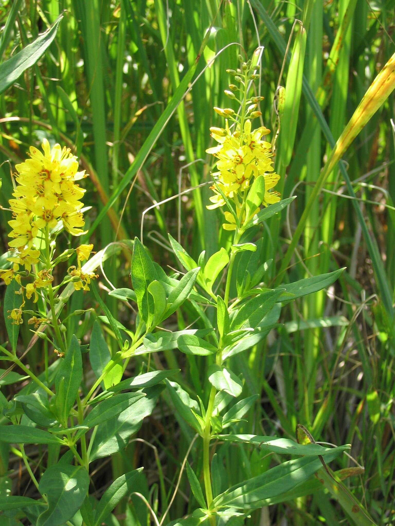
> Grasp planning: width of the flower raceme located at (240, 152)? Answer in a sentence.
That'd be about 0.037 metres.
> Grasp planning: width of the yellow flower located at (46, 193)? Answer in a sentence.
That'd be about 0.036 metres.
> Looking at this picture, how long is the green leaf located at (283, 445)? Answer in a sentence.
It's about 0.073 metres long.
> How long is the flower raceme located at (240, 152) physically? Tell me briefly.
Maybe 0.093 metres.
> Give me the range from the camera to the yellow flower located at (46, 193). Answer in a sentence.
I'd say 0.404 metres.
